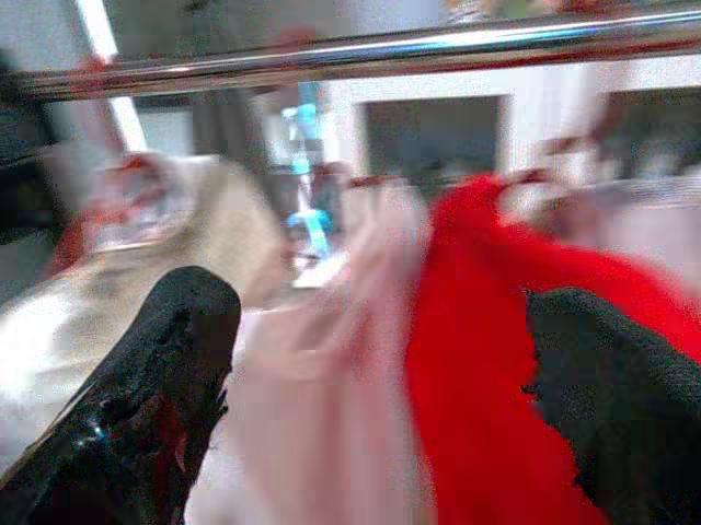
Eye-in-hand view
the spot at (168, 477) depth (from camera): 66mm.
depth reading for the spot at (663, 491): 64mm.
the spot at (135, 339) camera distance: 69mm.
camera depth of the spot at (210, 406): 82mm.
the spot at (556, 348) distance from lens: 90mm.
